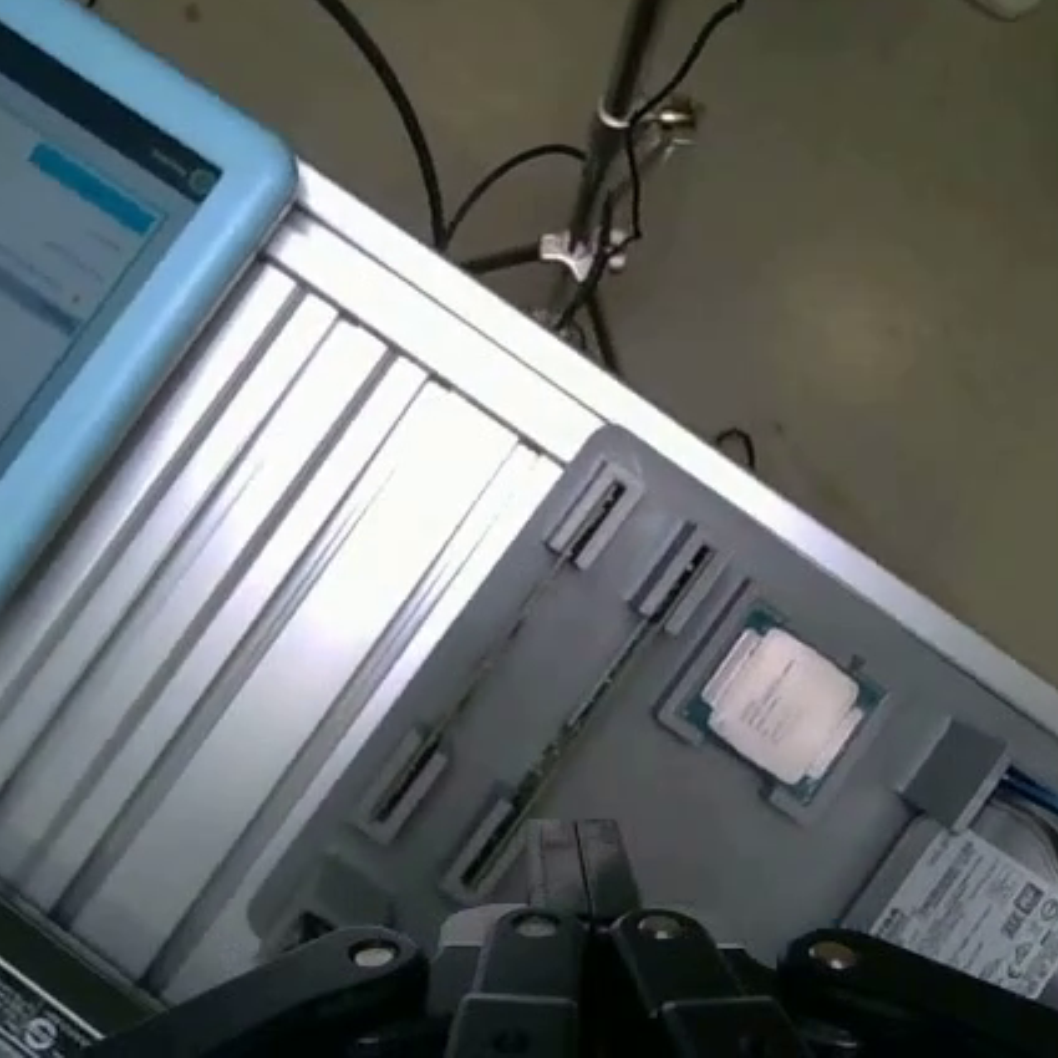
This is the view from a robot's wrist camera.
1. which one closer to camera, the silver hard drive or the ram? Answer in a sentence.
For the silver hard drive versus the ram, closer to the camera is the silver hard drive.
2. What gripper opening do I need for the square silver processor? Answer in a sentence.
The breadth of the square silver processor is about 5.1 cm.
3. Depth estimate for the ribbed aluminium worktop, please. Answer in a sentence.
The photo places the ribbed aluminium worktop at a depth of 35.1 cm.
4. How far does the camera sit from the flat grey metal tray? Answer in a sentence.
In camera coordinates, the flat grey metal tray has a depth of 33.8 cm.
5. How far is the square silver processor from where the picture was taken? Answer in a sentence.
In camera coordinates, the square silver processor has a depth of 32.8 cm.
